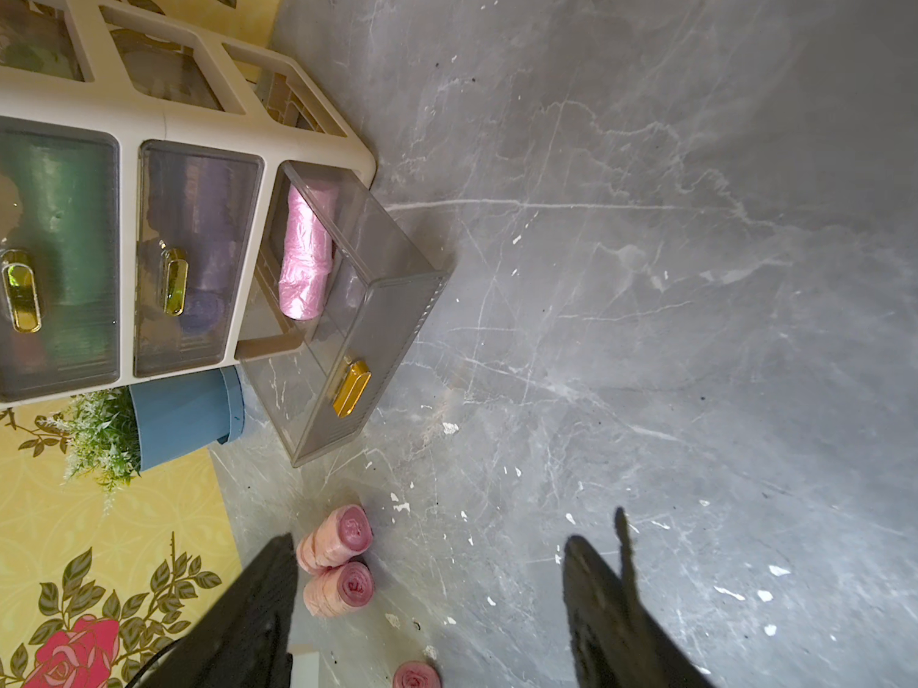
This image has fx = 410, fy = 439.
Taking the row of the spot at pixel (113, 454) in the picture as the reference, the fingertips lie below it.
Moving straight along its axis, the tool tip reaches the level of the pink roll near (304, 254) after 255mm.
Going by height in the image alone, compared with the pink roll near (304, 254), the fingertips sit lower.
